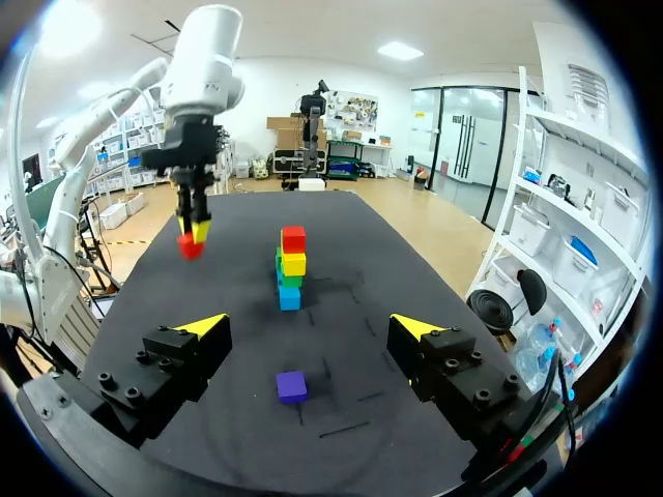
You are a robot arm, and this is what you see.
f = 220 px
Along the viewing direction, how far away is the spot at pixel <373, 60>? -> Approx. 3.12 m.
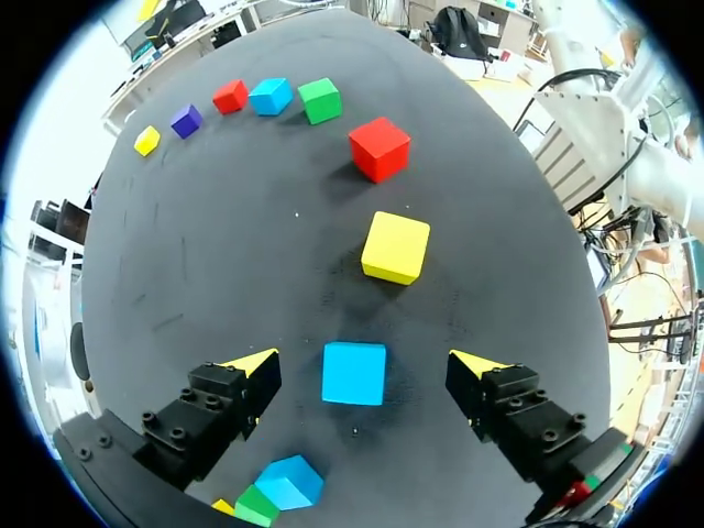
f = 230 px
Along the viewing direction, how far away is the spot at pixel <402, 178>? -> Approx. 0.16 m.
